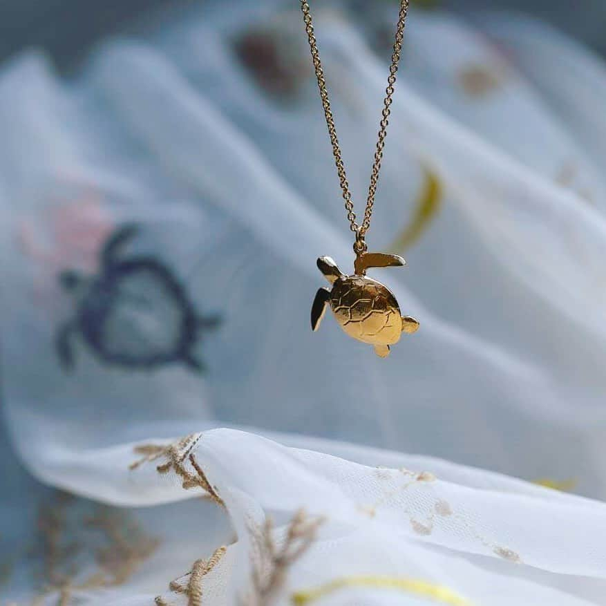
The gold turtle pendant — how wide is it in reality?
1.9 centimeters
